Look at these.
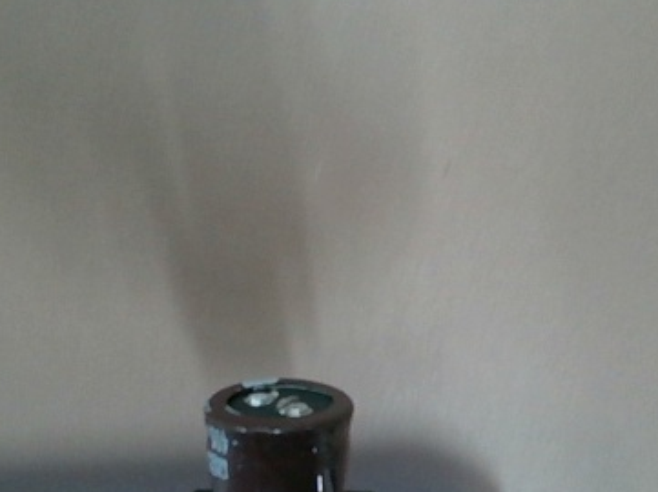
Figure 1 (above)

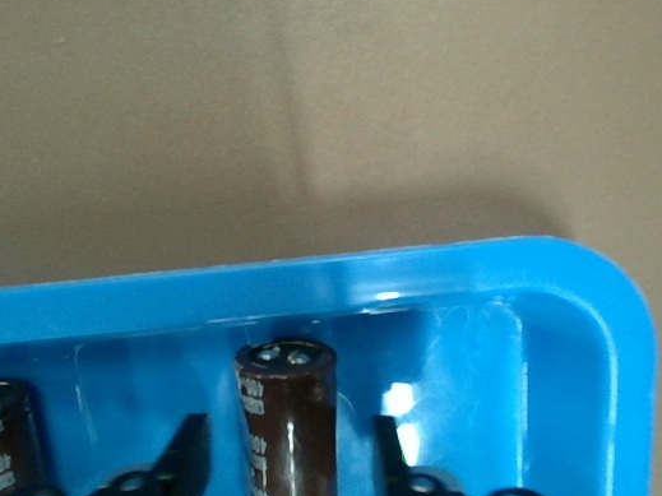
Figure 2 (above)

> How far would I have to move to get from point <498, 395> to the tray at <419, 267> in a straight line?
0.071m.
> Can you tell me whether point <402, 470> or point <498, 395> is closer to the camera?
Point <402, 470>.
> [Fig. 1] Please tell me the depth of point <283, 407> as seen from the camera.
0.140m.
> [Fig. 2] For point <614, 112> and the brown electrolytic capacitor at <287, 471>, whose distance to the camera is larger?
Point <614, 112>.
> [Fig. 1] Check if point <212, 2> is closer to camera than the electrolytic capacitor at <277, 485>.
No.
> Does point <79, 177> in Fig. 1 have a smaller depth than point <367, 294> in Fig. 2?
No.
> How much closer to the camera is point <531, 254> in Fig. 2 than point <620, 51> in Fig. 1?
0.091m.
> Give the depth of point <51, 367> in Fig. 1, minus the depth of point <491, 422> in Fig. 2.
0.065m.
